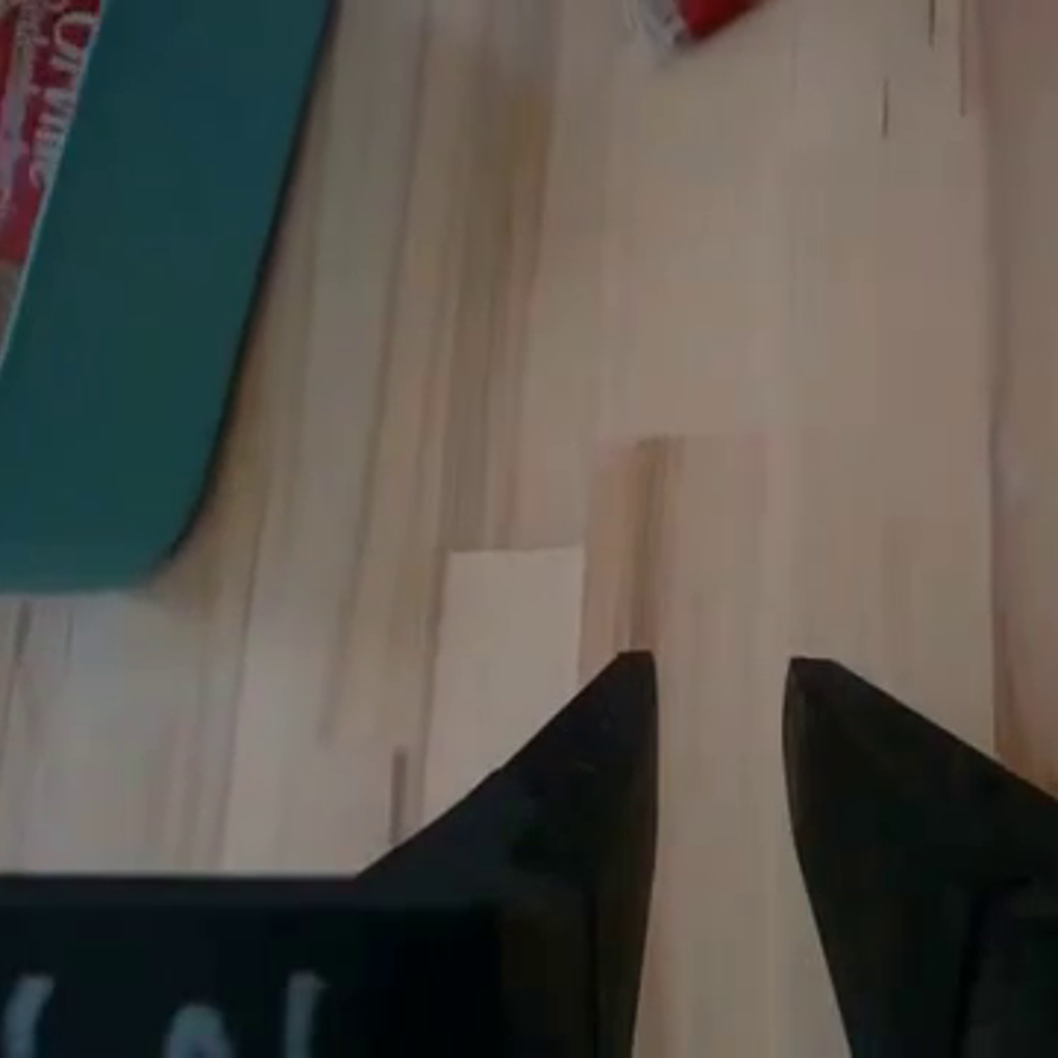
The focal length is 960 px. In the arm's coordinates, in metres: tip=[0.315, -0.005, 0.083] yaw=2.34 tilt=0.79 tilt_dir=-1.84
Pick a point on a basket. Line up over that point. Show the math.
Basket: at (86, 386)
Where the gripper would land: (913, 763)
Gap right in the image ≈ -0.200 m
Gap up in the image ≈ 0.103 m
Image right, in the arm's axes = (cos(yaw), sin(yaw)) = (cos(2.34), sin(2.34)) = (-0.696, 0.718)
Image up, in the arm's axes = (-sin(yaw), cos(yaw)) = (-0.718, -0.696)
Move = gap right × image right + gap up × image up = -0.200 × (-0.696, 0.718) + 0.103 × (-0.718, -0.696) = (0.065, -0.215) m
Target = tip + move = (0.315, -0.005) + (0.065, -0.215) = (0.380, -0.220) m
Length of the move = √(0.065² + (-0.215)²) = 0.225 m
Lined up already (within 0.02 m)? 0.225 ≥ 0.02, so no
